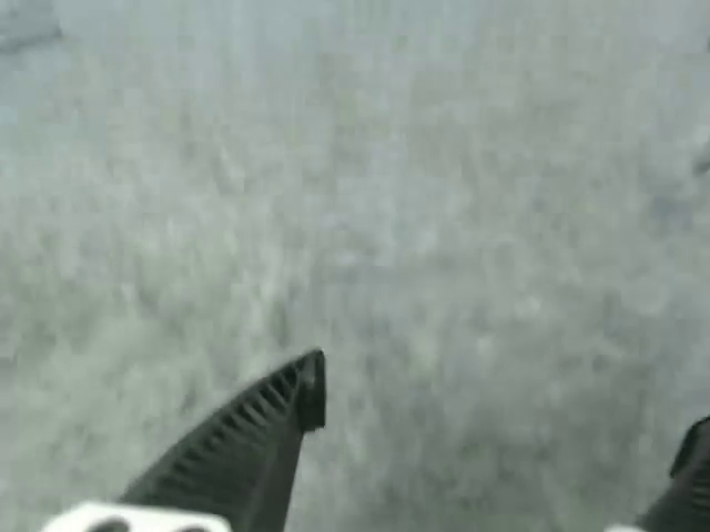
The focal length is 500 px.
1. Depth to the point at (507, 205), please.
0.198 m.
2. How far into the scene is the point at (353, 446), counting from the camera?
0.158 m.
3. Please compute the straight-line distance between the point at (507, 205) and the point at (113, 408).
0.158 m.
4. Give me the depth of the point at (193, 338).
0.172 m.
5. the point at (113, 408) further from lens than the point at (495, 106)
Nope.
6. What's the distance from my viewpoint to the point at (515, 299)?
0.180 m.
